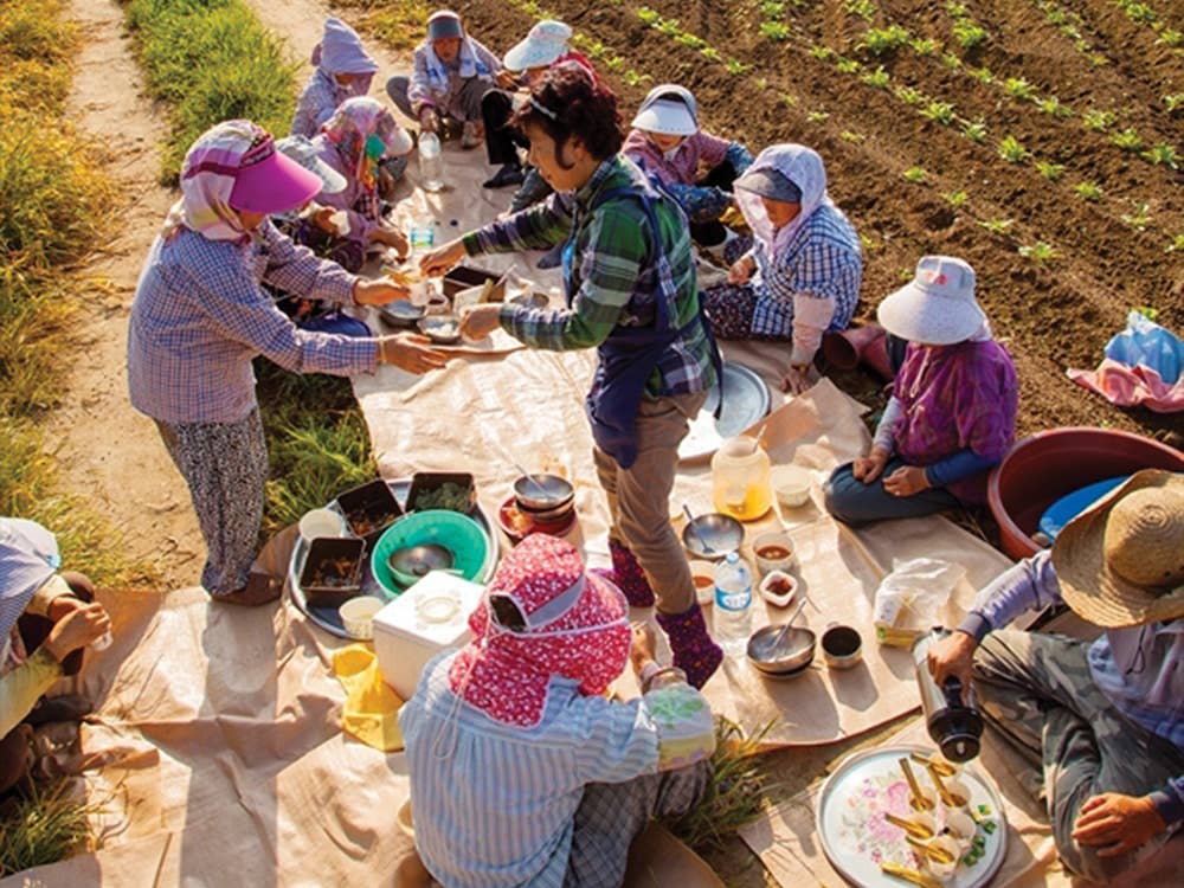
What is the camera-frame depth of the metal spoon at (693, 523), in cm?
442.2
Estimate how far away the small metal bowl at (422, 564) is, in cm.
434.8
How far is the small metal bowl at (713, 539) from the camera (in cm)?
443.0
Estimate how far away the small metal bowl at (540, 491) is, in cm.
454.3
